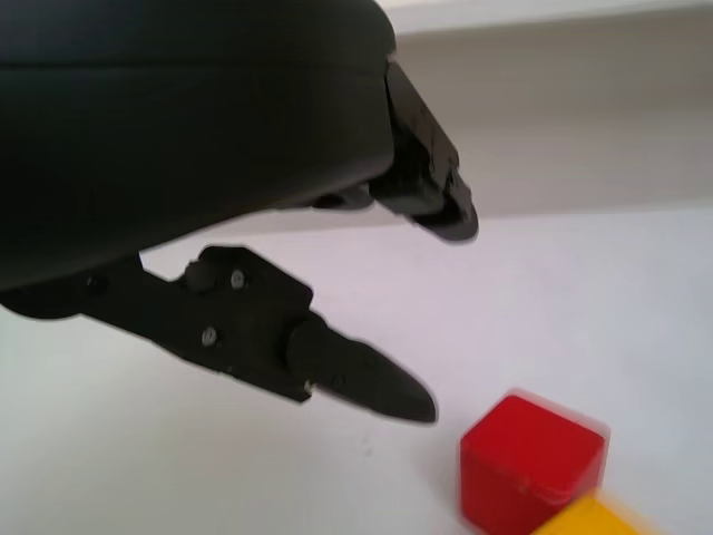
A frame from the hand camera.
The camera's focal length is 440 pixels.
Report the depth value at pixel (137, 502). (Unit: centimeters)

25.4

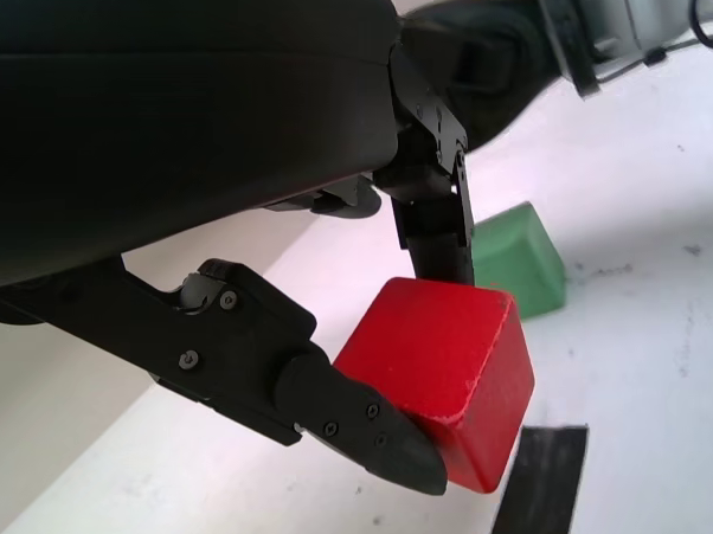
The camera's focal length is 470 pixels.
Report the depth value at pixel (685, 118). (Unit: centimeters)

34.8

